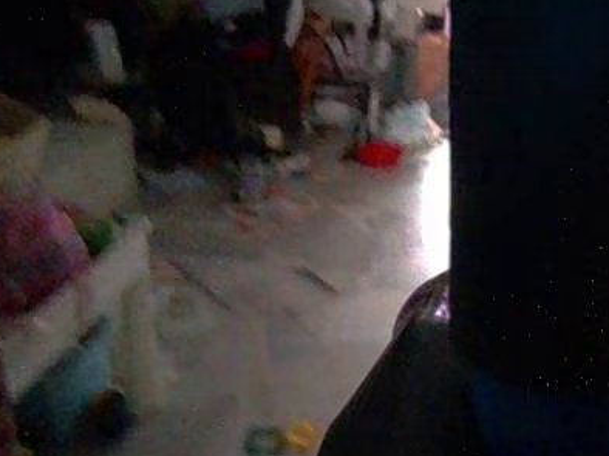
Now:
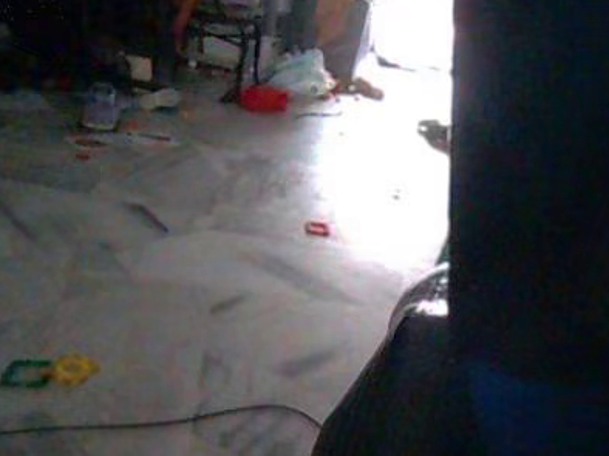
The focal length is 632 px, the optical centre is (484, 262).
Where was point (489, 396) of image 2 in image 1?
on the gripper
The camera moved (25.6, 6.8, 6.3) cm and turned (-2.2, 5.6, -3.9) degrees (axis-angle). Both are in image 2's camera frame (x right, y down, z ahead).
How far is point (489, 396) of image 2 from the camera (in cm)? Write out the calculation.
Same point in image 1: it moves with the camera, so can't triangulate
Estimated depth ≈ 6.2 cm
